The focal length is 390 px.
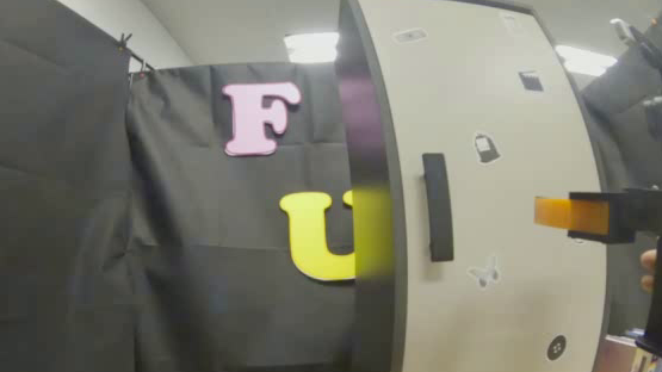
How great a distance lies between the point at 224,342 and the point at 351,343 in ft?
1.137

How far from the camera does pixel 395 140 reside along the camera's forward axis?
504 millimetres

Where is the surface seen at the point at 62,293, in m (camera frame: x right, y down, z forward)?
(-0.605, 0.280, 0.680)

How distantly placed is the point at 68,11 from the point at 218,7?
187.7 centimetres

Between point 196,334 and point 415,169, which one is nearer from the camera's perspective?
point 415,169

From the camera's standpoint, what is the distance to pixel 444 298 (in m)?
0.463

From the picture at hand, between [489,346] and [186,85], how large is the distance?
1.304m

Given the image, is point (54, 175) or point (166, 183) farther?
point (166, 183)

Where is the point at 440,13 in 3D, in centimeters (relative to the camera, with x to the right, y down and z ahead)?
(21.6, -32.9, 57.8)

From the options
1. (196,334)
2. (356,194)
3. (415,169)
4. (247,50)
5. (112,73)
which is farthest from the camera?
(247,50)

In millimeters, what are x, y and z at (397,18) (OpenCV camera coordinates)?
(132, -305, 567)

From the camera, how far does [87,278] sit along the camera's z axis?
0.767 metres

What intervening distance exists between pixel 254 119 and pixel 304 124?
174 mm

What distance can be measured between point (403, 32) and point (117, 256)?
92.8cm

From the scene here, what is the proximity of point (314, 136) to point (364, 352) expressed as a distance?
2.849 ft

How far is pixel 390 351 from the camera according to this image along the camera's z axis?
0.458 metres

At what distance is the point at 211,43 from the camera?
3.080 meters

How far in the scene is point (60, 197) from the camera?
0.759 metres

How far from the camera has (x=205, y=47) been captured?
312.6 centimetres

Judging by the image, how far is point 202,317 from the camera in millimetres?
923

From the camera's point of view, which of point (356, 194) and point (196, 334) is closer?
point (356, 194)

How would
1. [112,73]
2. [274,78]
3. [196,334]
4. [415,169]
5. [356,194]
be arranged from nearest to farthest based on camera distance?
[415,169]
[356,194]
[196,334]
[112,73]
[274,78]

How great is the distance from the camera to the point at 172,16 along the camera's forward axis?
8.499ft
